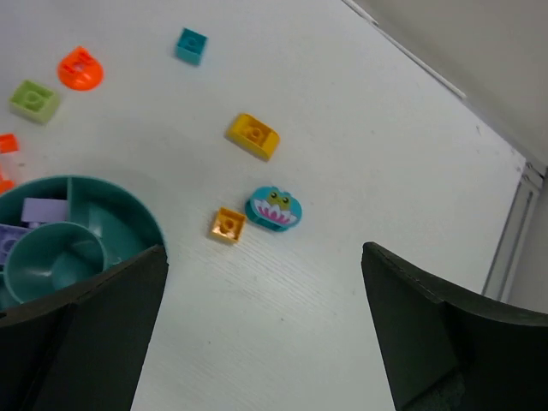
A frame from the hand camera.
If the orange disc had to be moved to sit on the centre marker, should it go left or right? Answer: right
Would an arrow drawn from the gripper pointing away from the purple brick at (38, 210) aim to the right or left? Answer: right
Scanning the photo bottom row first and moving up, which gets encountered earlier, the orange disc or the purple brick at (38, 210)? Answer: the purple brick
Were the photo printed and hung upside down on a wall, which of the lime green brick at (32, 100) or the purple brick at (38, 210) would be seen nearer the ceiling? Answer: the purple brick
